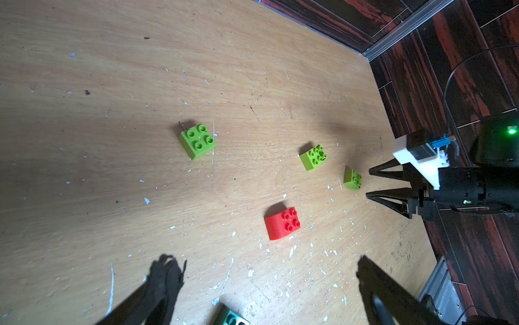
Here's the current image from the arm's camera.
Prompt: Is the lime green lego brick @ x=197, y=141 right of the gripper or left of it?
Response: left

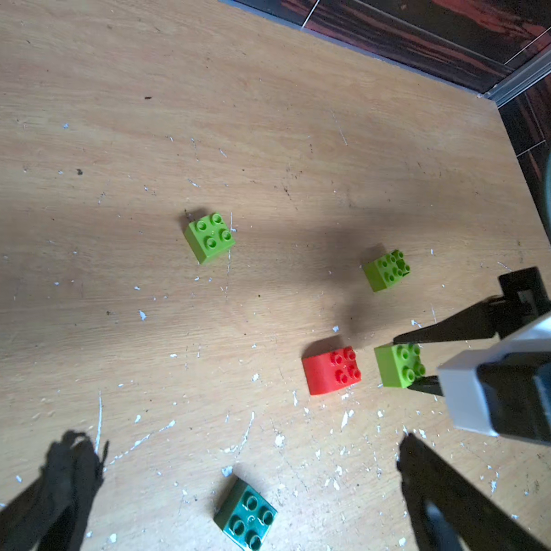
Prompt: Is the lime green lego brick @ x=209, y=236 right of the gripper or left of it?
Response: left

